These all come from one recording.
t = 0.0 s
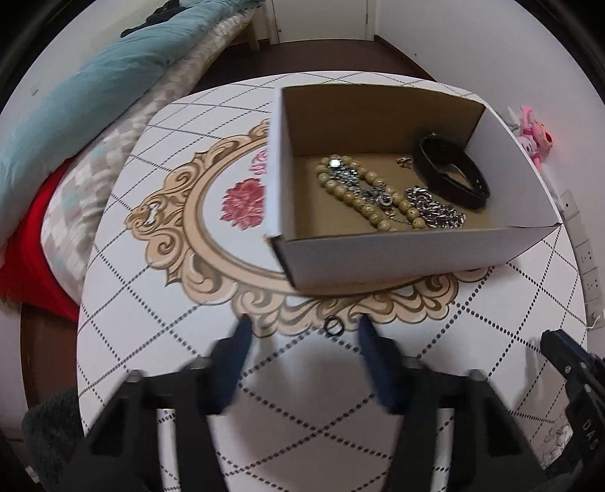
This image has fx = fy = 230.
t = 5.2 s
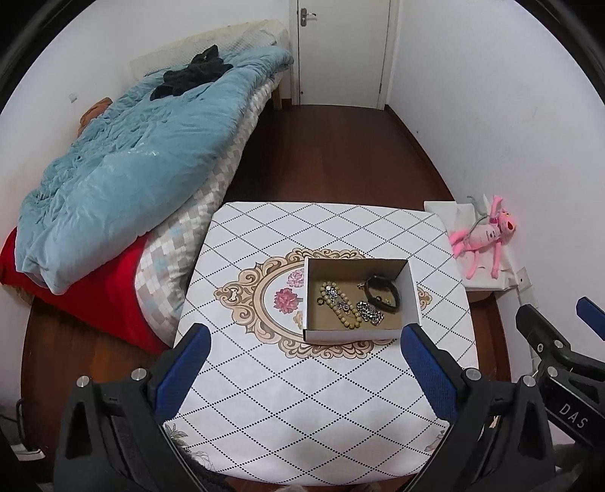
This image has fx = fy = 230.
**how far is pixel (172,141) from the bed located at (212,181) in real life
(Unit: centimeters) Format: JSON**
{"result_cm": 16.6}

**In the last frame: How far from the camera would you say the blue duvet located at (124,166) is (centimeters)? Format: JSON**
{"result_cm": 37.5}

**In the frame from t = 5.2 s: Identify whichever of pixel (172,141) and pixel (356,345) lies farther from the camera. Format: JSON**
{"result": "pixel (172,141)"}

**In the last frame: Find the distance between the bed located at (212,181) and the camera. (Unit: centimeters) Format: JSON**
{"result_cm": 58.0}

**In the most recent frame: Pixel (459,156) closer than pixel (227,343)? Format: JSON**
{"result": false}

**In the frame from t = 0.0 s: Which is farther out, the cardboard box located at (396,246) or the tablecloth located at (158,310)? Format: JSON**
{"result": "tablecloth"}

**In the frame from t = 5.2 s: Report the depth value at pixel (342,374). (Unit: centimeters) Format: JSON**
{"result_cm": 32.8}

